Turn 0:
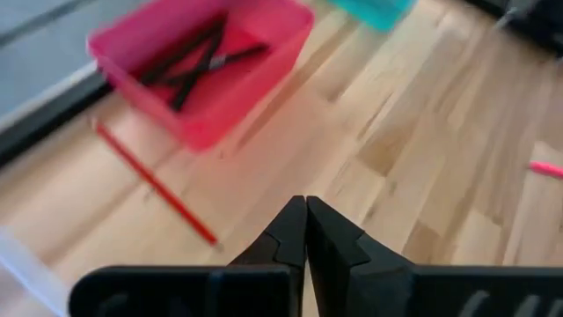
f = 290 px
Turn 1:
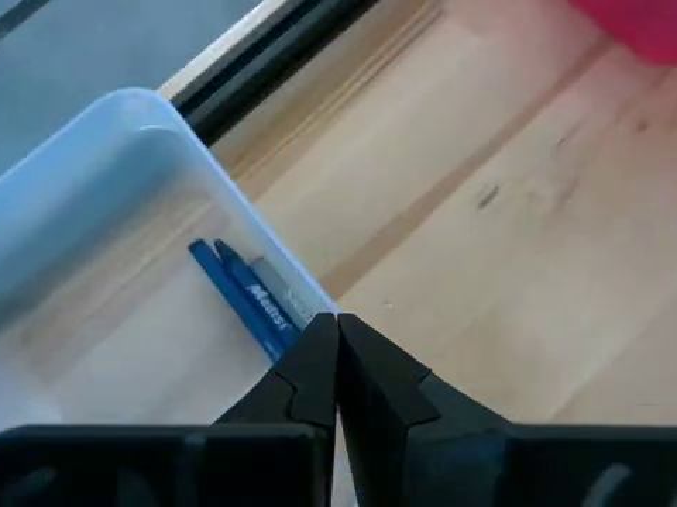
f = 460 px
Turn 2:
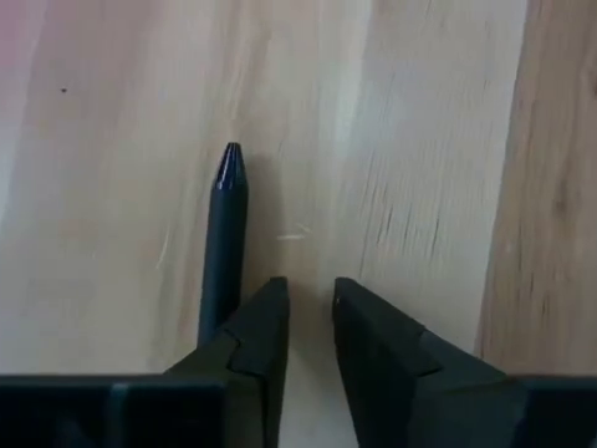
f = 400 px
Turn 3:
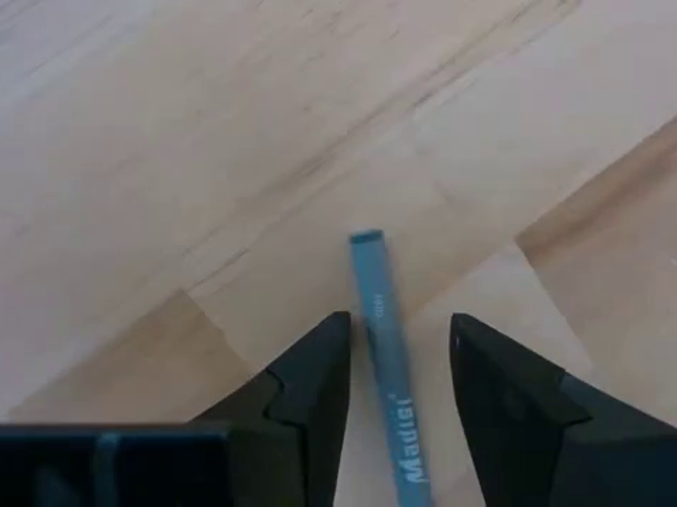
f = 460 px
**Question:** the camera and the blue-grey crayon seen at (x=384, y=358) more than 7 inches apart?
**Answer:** No.

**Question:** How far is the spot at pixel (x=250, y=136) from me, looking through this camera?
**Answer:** The distance between the lens and the spot at pixel (x=250, y=136) is 3.9 inches.

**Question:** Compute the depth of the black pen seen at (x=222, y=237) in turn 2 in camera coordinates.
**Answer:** The distance from the camera to the black pen seen at (x=222, y=237) in turn 2 is 3.6 inches.

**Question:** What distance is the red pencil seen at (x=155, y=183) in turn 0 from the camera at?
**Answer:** Relative to the camera, the red pencil seen at (x=155, y=183) in turn 0 sits at a depth of 10.0 inches.

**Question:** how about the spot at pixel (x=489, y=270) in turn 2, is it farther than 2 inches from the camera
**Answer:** Yes.

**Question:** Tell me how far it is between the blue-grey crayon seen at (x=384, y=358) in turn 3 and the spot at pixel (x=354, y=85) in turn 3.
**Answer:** Going straight from the blue-grey crayon seen at (x=384, y=358) in turn 3 to the spot at pixel (x=354, y=85) in turn 3 covers 2.4 inches.

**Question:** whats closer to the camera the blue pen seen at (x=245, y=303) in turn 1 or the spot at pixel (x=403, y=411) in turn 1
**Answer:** Between the blue pen seen at (x=245, y=303) in turn 1 and the spot at pixel (x=403, y=411) in turn 1, the one more in the foreground is the spot at pixel (x=403, y=411) in turn 1.

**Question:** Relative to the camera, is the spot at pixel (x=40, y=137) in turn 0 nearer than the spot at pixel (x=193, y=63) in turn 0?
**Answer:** Yes.

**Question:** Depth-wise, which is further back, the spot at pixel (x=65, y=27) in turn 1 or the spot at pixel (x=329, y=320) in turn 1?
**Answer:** Of the spot at pixel (x=65, y=27) in turn 1 and the spot at pixel (x=329, y=320) in turn 1, the more remote from the camera is the spot at pixel (x=65, y=27) in turn 1.

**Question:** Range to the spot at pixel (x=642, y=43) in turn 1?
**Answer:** The estimated depth of the spot at pixel (x=642, y=43) in turn 1 from the camera is 8.4 inches.

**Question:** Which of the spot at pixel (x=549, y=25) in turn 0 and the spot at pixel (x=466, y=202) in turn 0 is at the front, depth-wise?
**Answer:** Comparing how far the spot at pixel (x=549, y=25) in turn 0 and the spot at pixel (x=466, y=202) in turn 0 are from the camera, the nearer is the spot at pixel (x=466, y=202) in turn 0.

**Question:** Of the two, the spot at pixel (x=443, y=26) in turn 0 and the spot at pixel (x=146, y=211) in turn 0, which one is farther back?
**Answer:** Of the spot at pixel (x=443, y=26) in turn 0 and the spot at pixel (x=146, y=211) in turn 0, the one farther from the camera is the spot at pixel (x=443, y=26) in turn 0.

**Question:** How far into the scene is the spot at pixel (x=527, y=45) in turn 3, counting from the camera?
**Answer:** The depth of the spot at pixel (x=527, y=45) in turn 3 is 3.9 inches.

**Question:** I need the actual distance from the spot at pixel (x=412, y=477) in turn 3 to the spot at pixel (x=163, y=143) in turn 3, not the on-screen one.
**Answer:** Going straight from the spot at pixel (x=412, y=477) in turn 3 to the spot at pixel (x=163, y=143) in turn 3 covers 3.7 inches.

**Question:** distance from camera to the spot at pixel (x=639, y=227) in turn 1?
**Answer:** Relative to the camera, the spot at pixel (x=639, y=227) in turn 1 sits at a depth of 7.8 inches.

